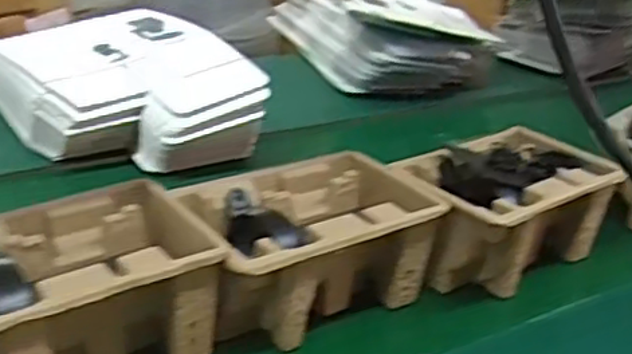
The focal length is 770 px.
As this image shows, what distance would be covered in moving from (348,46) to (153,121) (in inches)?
19.24

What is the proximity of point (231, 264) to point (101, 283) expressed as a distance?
96 millimetres

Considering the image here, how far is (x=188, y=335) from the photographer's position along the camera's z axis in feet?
1.940

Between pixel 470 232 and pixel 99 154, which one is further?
pixel 99 154

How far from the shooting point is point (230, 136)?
0.972 metres

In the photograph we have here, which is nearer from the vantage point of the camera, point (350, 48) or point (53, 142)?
point (53, 142)

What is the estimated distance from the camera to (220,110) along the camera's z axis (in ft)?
3.153

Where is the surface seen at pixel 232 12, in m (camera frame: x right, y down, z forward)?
(-0.228, -0.449, 2.140)

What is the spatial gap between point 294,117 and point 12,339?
814 millimetres

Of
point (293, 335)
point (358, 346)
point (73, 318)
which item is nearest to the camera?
point (73, 318)

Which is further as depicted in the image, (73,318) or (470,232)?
(470,232)

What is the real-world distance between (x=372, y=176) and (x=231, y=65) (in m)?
0.366

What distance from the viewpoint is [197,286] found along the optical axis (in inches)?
22.68

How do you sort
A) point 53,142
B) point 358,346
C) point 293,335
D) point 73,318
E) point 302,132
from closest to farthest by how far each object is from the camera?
point 73,318
point 293,335
point 358,346
point 53,142
point 302,132

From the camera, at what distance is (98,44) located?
3.469ft

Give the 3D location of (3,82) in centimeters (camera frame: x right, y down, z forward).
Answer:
(-41.5, -12.5, 102.4)

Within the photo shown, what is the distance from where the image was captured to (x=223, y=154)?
975 millimetres

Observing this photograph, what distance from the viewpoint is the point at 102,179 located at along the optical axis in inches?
36.54

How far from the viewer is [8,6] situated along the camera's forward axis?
1.577 m

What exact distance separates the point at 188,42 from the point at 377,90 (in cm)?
32.0

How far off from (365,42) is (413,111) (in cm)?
17.9

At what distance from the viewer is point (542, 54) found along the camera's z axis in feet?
4.881

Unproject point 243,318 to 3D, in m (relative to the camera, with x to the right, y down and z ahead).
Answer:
(-0.059, 0.116, 0.625)
